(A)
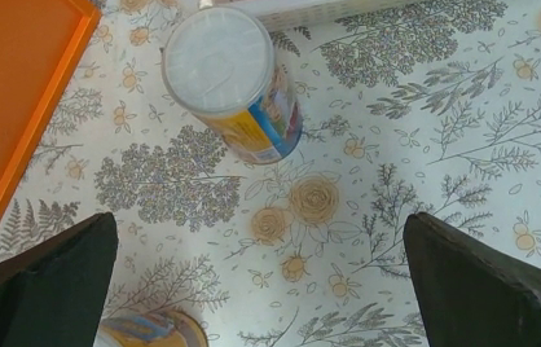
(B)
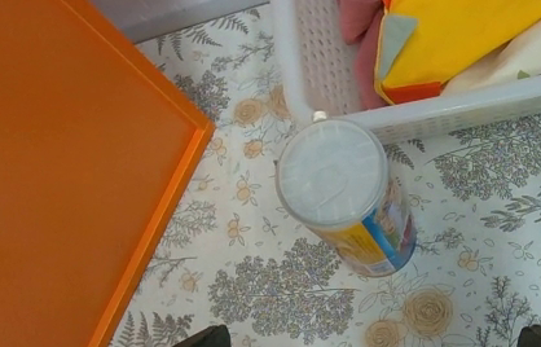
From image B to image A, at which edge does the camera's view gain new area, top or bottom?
bottom
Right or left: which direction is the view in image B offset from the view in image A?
left
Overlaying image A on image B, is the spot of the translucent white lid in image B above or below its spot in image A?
below
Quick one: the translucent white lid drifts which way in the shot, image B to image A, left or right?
left
